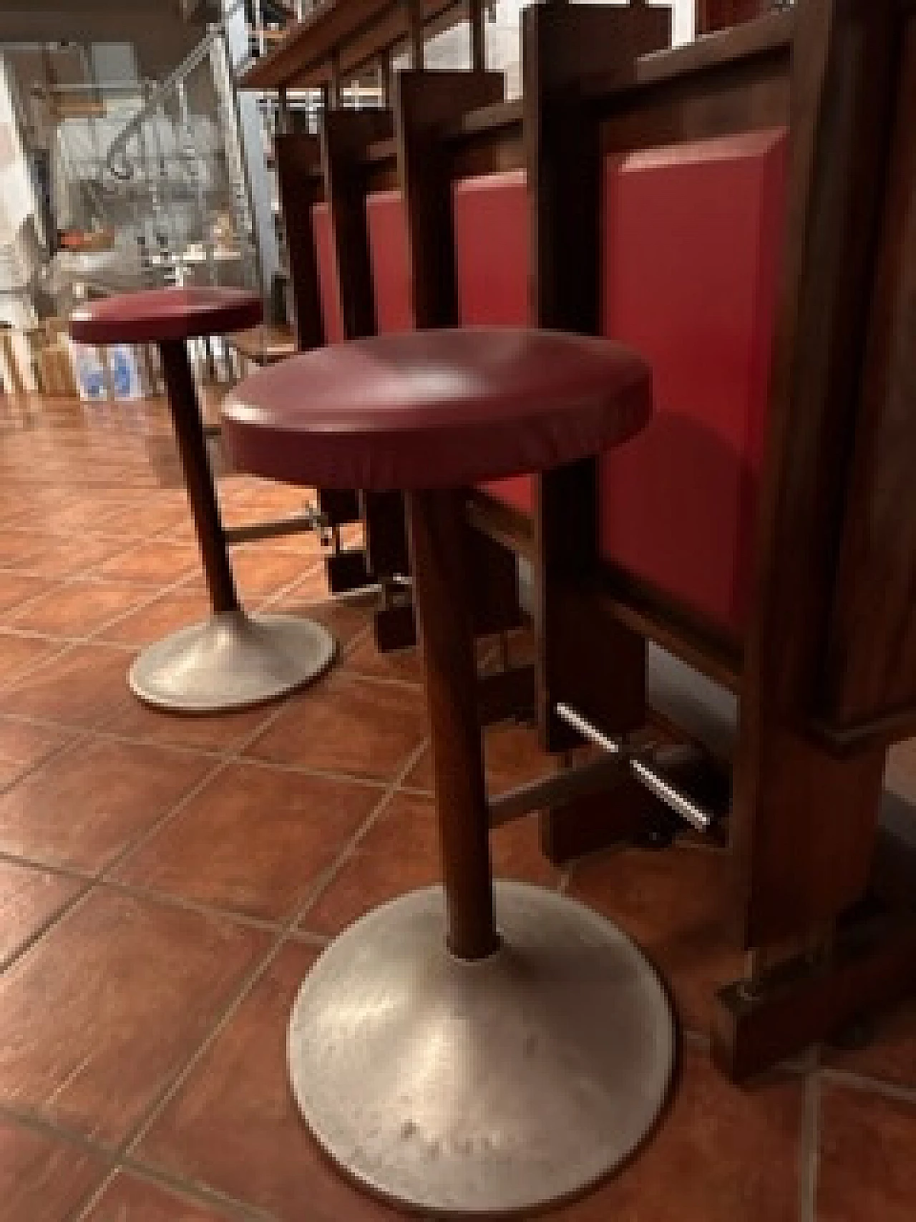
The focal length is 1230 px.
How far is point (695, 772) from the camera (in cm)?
170.8
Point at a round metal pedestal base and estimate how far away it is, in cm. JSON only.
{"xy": [482, 1054], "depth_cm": 137.5}
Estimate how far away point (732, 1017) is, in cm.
134.2
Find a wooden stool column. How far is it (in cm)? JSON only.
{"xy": [454, 715], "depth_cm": 130.5}
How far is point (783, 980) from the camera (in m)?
1.379
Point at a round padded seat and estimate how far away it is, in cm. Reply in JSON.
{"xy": [435, 408], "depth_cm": 99.1}
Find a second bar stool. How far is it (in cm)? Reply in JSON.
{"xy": [231, 633], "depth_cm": 241.6}
